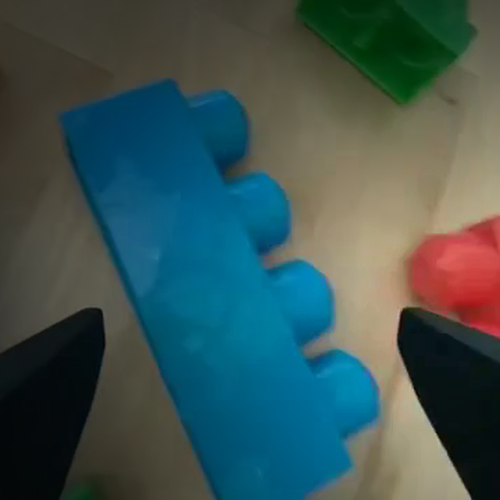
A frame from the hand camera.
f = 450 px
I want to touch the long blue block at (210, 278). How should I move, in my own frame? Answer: 0.009 metres to the left; 0.005 metres up; 0.021 metres forward
